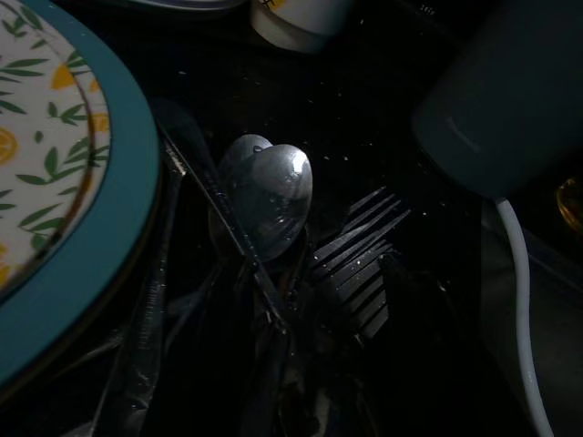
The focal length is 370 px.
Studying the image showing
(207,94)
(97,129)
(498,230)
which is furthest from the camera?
(498,230)

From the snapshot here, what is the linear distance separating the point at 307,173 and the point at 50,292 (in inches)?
4.28

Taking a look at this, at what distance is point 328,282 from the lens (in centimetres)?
16.3

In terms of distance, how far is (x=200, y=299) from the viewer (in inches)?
3.15

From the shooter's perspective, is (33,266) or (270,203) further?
(270,203)

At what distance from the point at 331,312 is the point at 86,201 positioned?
0.307ft

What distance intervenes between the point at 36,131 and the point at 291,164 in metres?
0.098

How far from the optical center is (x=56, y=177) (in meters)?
0.122

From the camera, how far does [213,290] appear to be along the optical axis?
0.081m

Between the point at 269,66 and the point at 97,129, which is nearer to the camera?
the point at 97,129

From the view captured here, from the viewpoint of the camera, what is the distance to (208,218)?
0.137 metres

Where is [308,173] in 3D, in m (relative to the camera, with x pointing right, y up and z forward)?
(0.007, 0.020, 0.171)

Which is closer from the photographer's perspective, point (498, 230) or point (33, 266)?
point (33, 266)

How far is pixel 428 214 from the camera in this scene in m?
0.251

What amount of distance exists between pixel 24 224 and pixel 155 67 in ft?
0.458

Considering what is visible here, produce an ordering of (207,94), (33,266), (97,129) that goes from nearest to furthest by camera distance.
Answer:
(33,266) → (97,129) → (207,94)

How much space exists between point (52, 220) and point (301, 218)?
93mm

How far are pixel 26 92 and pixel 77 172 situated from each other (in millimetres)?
44

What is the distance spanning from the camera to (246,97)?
0.792 ft

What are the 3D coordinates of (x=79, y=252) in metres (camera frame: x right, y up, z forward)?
(-0.064, -0.011, 0.111)

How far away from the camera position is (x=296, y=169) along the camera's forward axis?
16.9cm

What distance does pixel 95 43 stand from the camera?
0.532ft

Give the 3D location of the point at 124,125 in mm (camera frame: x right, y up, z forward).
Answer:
(-66, 36, 145)
